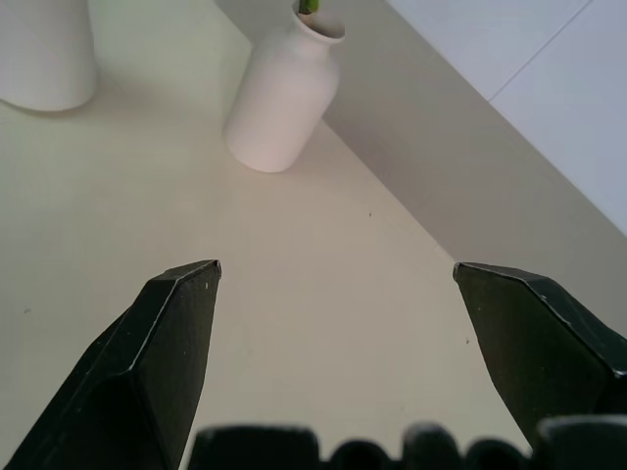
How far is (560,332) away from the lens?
0.214 ft

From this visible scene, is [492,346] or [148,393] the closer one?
[148,393]

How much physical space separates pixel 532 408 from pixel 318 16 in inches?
12.52

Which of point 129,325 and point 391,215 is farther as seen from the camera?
point 391,215

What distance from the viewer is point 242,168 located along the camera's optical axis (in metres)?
0.40

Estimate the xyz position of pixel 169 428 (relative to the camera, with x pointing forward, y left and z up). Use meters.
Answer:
(0.067, 0.024, -0.034)

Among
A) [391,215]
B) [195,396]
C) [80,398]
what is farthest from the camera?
[391,215]

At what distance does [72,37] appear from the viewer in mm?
278

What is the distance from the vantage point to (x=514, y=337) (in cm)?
7.7

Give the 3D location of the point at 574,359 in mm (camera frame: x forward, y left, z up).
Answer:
(63, -44, -21)

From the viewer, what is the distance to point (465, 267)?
0.10m

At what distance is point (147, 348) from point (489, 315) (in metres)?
0.07

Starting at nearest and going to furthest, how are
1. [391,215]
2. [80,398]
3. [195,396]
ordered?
[80,398], [195,396], [391,215]

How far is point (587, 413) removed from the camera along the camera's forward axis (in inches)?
2.38

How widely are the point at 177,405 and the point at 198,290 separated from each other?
0.02m

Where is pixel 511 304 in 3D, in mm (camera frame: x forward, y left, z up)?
(78, -42, -14)

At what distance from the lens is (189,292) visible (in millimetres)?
80

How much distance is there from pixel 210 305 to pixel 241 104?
11.99 inches

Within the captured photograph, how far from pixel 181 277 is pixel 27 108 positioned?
32.7 centimetres

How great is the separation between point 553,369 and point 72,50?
1.138 ft

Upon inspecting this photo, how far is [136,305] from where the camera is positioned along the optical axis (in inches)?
2.73

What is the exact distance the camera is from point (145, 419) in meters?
0.06

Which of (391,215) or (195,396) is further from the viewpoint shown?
(391,215)
